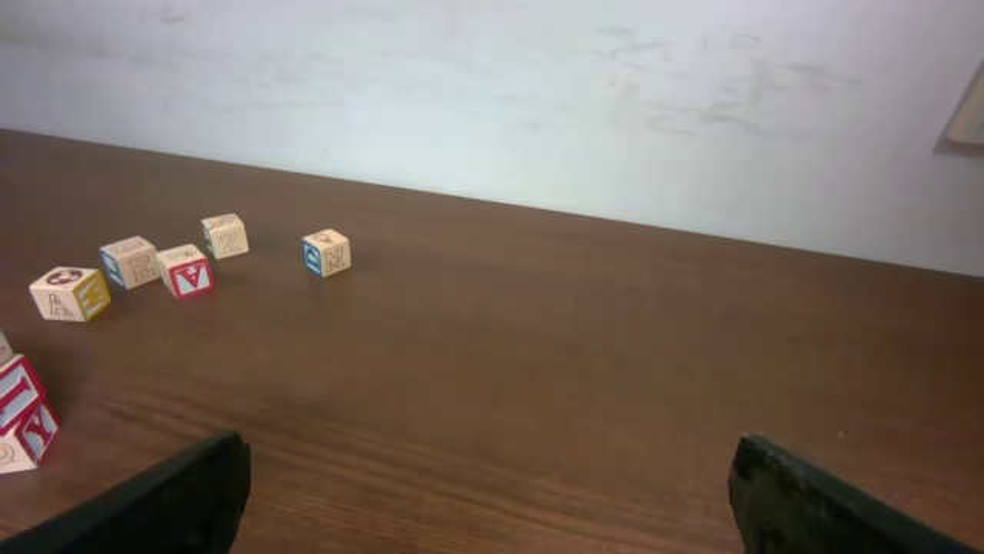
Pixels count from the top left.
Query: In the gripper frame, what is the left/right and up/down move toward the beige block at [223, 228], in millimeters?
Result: 244 millimeters to the left; 78 millimeters down
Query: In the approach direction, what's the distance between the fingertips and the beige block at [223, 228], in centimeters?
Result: 35.7 centimeters
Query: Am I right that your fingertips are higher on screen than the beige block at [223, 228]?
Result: no
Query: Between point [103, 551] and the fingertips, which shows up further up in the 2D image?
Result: the fingertips
